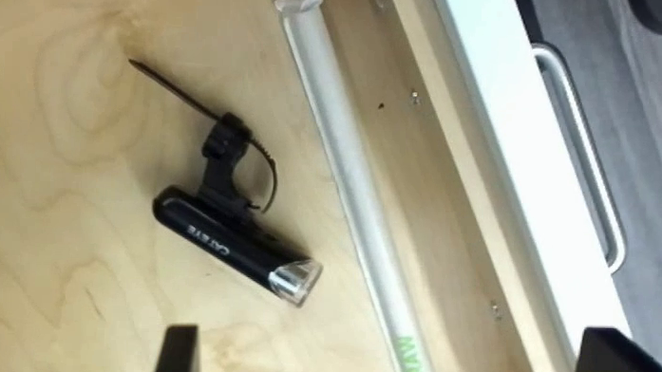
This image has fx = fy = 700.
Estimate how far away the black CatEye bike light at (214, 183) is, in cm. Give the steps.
Physical size ≈ 6.0 cm
Edges: (181, 237), (249, 129)
Size in the image = √((249 − 181)² + (237 − 129)²) = 128 px
Distance from the camera = focal length × physical size ÷ size in the image = 700 × 6.0 ÷ 128 = 32.8 cm
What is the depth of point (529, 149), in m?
0.229
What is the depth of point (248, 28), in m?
0.328
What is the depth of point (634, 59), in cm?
95.5
